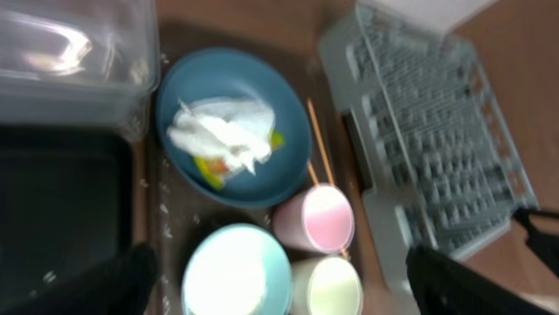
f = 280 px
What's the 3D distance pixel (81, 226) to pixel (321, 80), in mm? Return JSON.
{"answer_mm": 414}

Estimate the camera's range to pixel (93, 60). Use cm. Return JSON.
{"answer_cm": 30.7}

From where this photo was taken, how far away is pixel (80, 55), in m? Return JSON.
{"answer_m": 0.303}

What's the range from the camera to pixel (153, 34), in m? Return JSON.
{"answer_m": 0.256}

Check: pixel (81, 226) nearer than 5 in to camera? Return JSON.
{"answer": false}

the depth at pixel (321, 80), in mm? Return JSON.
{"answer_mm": 513}

